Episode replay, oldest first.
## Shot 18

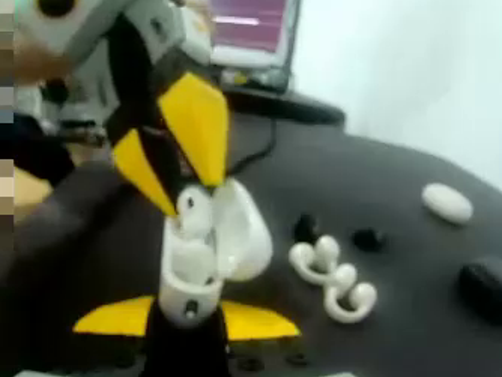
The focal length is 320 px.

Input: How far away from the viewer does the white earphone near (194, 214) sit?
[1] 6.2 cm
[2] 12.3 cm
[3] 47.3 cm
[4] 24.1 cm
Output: [2]
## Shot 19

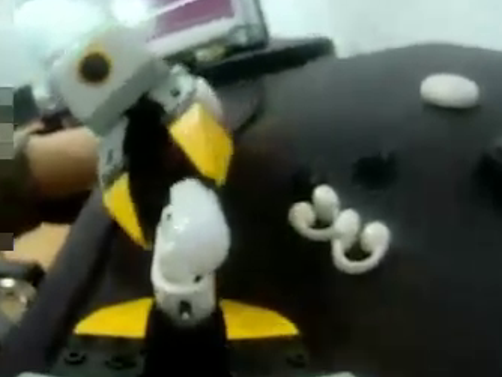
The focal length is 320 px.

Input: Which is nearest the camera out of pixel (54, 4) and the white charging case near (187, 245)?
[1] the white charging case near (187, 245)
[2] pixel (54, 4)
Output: [1]
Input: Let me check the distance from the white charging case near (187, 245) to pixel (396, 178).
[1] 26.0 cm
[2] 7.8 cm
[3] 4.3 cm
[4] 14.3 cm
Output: [4]
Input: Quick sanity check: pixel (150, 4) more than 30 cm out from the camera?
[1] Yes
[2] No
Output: [1]
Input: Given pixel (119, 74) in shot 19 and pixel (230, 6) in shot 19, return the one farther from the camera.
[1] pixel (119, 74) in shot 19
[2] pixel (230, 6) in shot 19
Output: [2]
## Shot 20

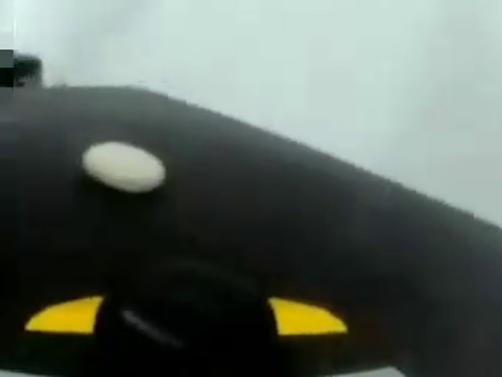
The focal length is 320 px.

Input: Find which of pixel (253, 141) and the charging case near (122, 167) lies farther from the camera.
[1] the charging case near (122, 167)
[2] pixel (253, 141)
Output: [2]
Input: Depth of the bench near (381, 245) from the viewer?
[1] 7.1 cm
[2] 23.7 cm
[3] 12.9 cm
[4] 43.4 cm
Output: [2]
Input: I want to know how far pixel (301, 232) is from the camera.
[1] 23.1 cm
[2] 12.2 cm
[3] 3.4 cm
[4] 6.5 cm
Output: [1]
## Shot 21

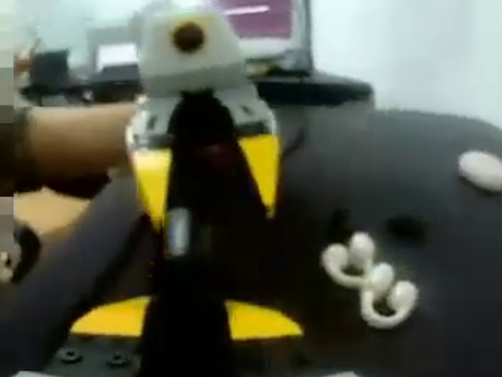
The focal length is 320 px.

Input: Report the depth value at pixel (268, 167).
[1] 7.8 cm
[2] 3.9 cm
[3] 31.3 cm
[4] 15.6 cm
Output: [4]
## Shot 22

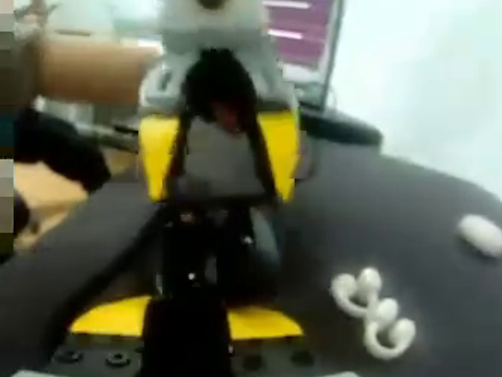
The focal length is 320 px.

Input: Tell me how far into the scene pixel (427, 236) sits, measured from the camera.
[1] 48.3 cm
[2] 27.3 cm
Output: [2]
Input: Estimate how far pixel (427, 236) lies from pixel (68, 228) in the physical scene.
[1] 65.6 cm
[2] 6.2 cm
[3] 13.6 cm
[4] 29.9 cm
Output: [4]
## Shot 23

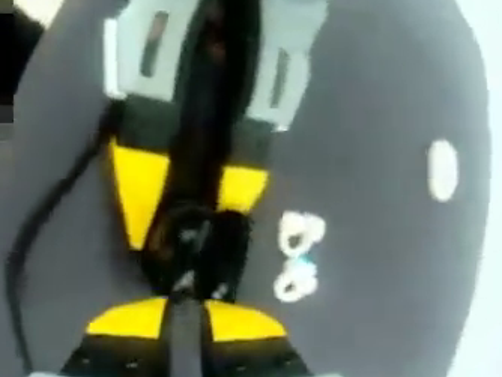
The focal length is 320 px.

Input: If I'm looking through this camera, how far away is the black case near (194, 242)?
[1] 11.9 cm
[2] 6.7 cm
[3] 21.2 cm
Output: [1]
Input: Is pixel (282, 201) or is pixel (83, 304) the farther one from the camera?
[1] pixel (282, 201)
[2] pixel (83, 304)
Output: [1]
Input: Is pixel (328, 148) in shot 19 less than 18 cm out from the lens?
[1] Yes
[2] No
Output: [2]
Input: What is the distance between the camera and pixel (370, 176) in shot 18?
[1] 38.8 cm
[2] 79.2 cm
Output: [1]
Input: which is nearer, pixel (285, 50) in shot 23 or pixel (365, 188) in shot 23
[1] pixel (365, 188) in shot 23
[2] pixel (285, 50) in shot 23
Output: [2]
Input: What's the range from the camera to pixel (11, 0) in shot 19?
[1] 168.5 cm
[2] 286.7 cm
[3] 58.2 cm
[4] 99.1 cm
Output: [1]
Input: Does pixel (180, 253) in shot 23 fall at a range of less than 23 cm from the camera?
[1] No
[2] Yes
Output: [2]
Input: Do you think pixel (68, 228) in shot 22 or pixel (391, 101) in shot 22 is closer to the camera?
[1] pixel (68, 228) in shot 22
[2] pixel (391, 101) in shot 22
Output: [1]
